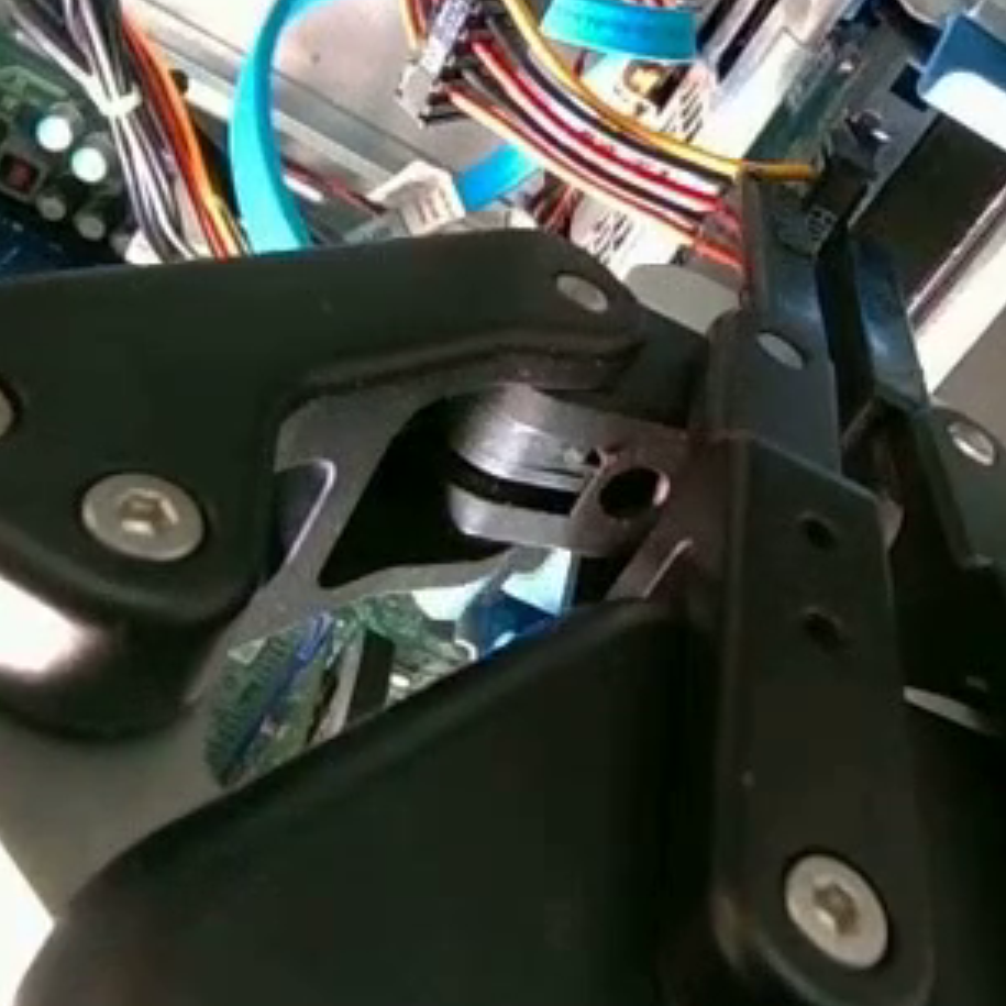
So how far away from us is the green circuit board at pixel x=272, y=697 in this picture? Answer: 0.363 meters
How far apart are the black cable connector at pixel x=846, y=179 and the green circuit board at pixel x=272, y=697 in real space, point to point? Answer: 0.269 meters
